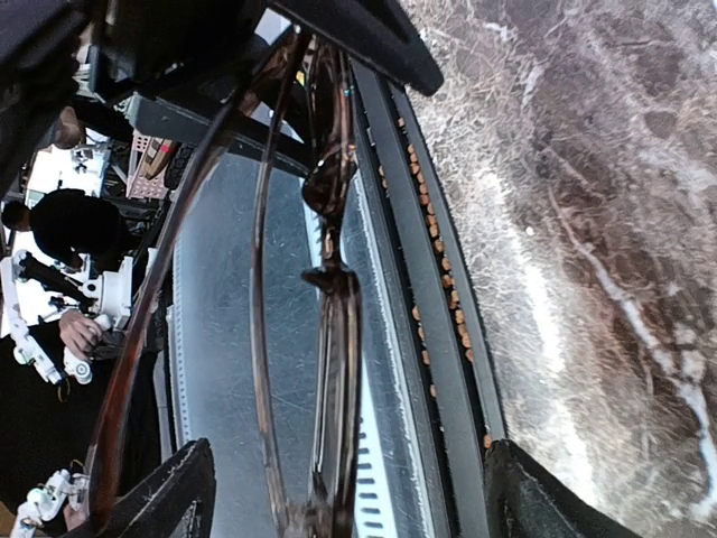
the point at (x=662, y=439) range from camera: 11.5 centimeters
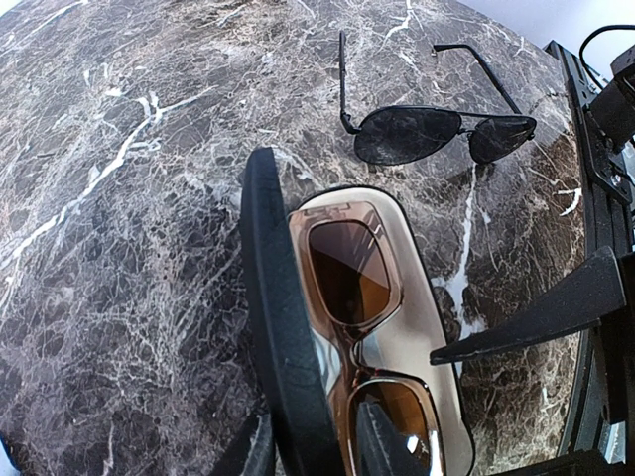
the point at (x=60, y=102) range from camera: 19.9 centimeters
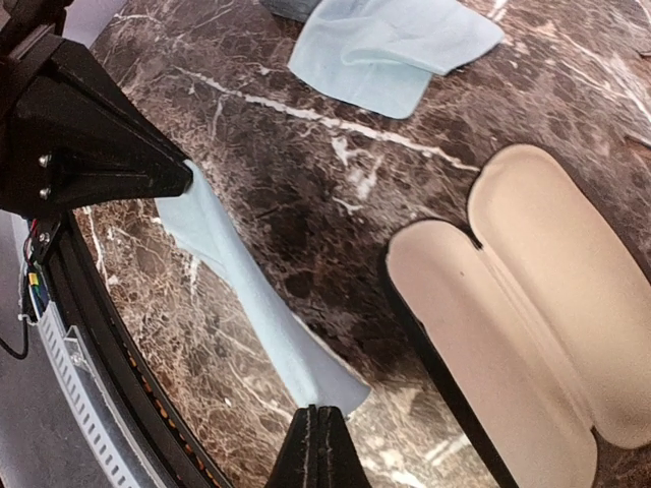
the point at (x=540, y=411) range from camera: 12.2 centimeters
